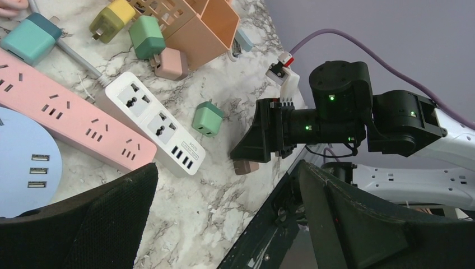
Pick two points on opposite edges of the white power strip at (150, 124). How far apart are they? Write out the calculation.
Actual size: about 15.7 cm
Edges: (110, 84), (197, 171)
Size in pixels = sqrt((197 - 110)^2 + (171 - 84)^2) = 123 px
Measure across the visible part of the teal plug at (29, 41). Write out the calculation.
Actual size: about 4.5 cm
Edges: (16, 55), (50, 22)
Size in pixels = sqrt((50 - 16)^2 + (55 - 22)^2) = 47 px
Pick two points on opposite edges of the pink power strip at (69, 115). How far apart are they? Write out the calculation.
Actual size: about 4.6 cm
Edges: (56, 138), (80, 98)
Size in pixels = sqrt((80 - 56)^2 + (138 - 98)^2) = 47 px
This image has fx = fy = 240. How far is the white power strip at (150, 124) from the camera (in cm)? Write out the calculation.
Depth = focal length * actual size / size in pixels = 240 * 15.7 / 123 = 30.6 cm
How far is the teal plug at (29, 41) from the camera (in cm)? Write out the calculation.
Depth = focal length * actual size / size in pixels = 240 * 4.5 / 47 = 23.0 cm
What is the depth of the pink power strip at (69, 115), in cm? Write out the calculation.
Depth = focal length * actual size / size in pixels = 240 * 4.6 / 47 = 23.5 cm
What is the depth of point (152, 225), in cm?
31.4
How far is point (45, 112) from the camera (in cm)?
22.8
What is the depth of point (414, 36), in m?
0.584
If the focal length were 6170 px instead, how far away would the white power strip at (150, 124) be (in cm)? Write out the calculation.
Depth = focal length * actual size / size in pixels = 6170 * 15.7 / 123 = 787.6 cm
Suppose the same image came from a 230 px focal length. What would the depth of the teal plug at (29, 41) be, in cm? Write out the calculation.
Depth = focal length * actual size / size in pixels = 230 * 4.5 / 47 = 22.0 cm
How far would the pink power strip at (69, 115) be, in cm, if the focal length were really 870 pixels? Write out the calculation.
Depth = focal length * actual size / size in pixels = 870 * 4.6 / 47 = 85.1 cm
